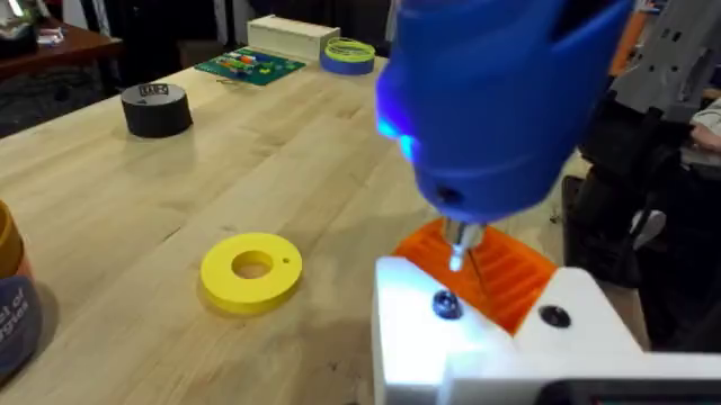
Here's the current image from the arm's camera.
* **range to the yellow disc:** 0.337 m
* **required jaw opening for the black tape roll:** 0.081 m
* **the yellow disc real width:** 0.085 m
* **direct distance the black tape roll seen at 156,108–the yellow disc seen at 243,296:** 0.342 m
